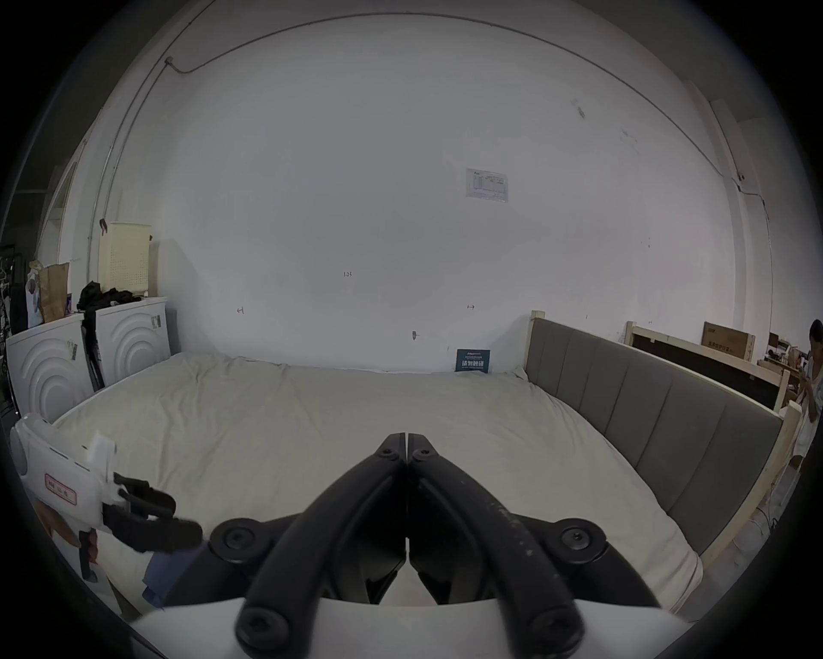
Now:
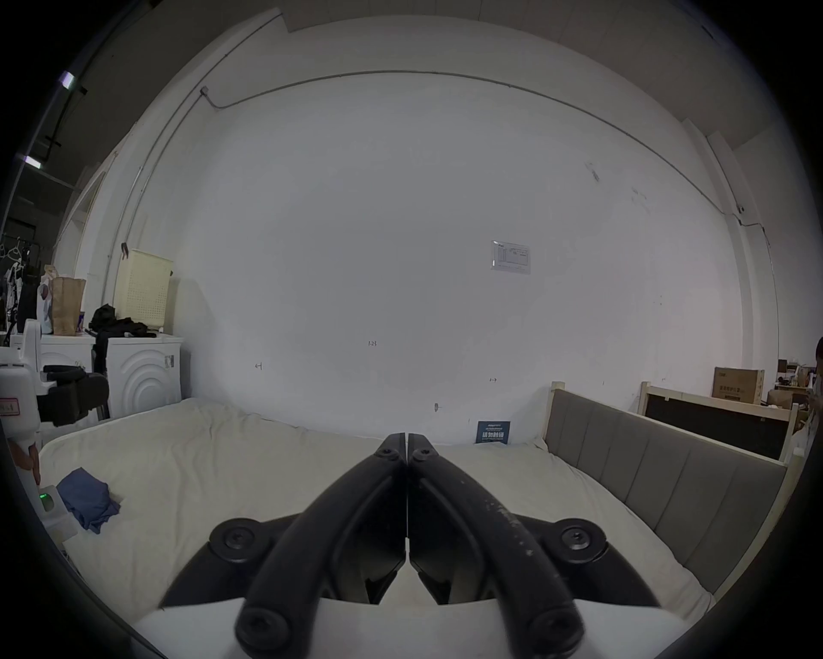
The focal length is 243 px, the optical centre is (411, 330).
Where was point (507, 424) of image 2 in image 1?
[487, 352]
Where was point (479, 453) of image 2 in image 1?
[459, 382]
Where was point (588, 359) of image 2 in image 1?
[570, 291]
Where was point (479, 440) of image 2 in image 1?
[458, 369]
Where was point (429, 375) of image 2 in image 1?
[405, 302]
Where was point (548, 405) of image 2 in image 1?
[528, 334]
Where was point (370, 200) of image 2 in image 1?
[341, 136]
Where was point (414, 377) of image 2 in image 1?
[391, 306]
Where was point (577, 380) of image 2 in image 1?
[558, 311]
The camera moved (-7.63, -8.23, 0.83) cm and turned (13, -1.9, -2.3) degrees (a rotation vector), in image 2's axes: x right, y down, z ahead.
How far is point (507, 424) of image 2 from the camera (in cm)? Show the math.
Same point in image 1: (487, 352)
Lens distortion: too large to triangulate
Estimated depth ≈ 114.3 cm
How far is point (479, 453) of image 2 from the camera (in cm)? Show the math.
Same point in image 1: (459, 382)
Lens distortion: too large to triangulate
Estimated depth ≈ 98.8 cm
